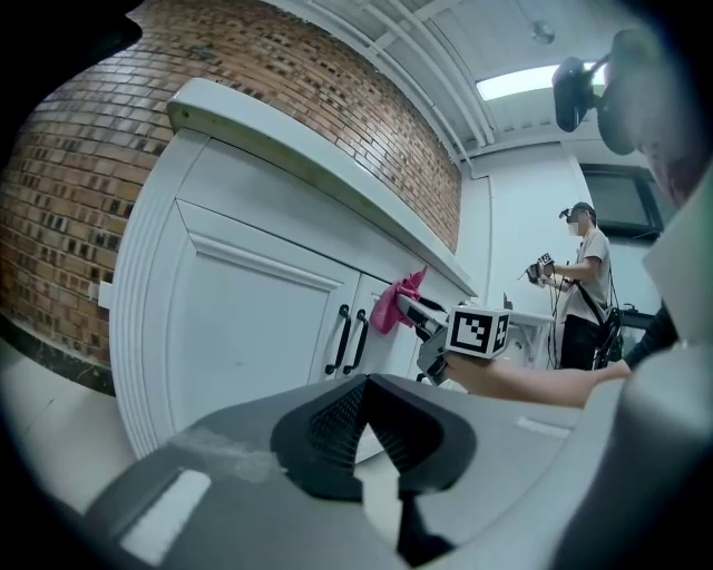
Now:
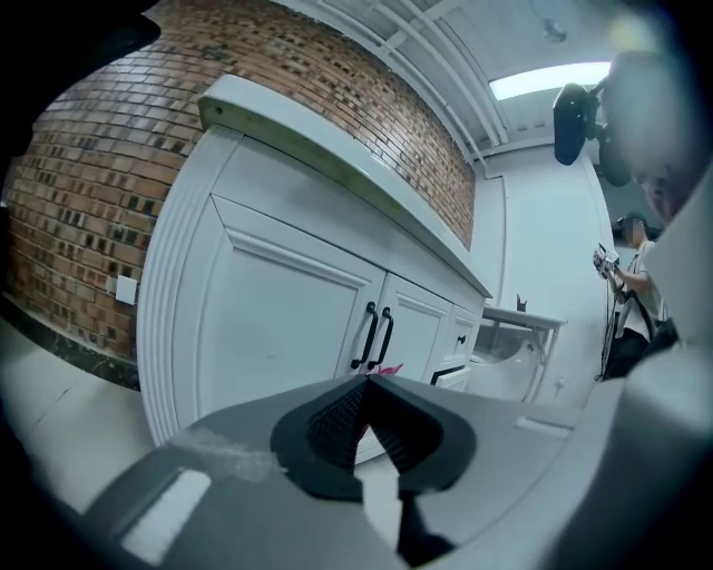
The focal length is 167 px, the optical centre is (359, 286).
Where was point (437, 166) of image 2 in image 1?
[422, 166]
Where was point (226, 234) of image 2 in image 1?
[190, 239]
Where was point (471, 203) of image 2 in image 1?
[457, 203]
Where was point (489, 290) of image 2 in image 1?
[473, 288]
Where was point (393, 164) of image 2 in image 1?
[378, 164]
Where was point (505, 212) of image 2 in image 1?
[490, 211]
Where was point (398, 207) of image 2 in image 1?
[370, 206]
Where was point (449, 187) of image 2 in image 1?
[435, 187]
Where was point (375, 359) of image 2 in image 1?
[351, 363]
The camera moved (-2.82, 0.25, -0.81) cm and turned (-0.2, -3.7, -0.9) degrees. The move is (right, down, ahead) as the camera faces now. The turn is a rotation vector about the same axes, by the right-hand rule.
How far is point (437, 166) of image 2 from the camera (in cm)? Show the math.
Match in image 1: (422, 166)
Lens distortion: too large to triangulate
Depth by eye: about 114.1 cm
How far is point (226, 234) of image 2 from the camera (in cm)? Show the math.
Match in image 1: (190, 239)
Lens distortion: too large to triangulate
Depth by eye: about 15.9 cm
